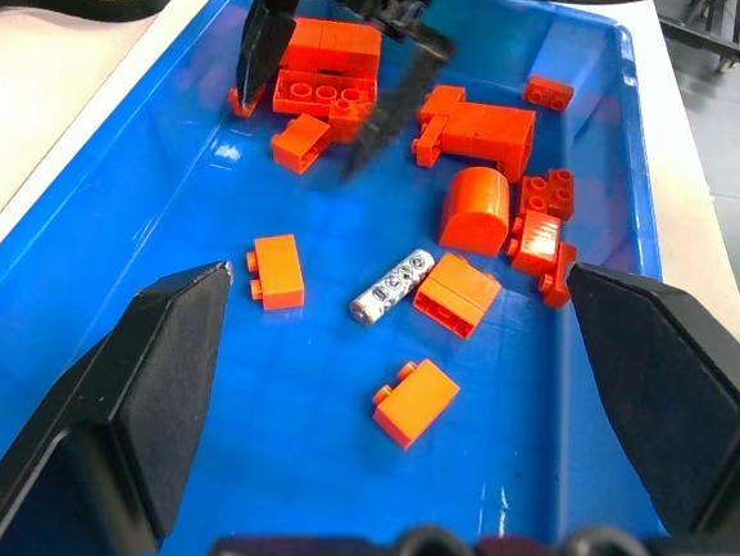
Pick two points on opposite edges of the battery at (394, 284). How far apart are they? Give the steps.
True size ≈ 4.6 cm
Edges: (355, 319), (430, 254)
Size in the image = √((430 − 355)² + (319 − 254)²) = 99 px
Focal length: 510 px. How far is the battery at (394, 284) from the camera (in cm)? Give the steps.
Distance from the camera = focal length × true size ÷ size in the image = 510 × 4.6 ÷ 99 = 23.7 cm
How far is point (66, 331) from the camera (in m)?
0.196
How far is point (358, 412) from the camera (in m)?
0.203
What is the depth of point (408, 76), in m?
0.229
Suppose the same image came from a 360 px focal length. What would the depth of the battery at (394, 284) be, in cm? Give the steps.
Distance from the camera = focal length × true size ÷ size in the image = 360 × 4.6 ÷ 99 = 16.7 cm
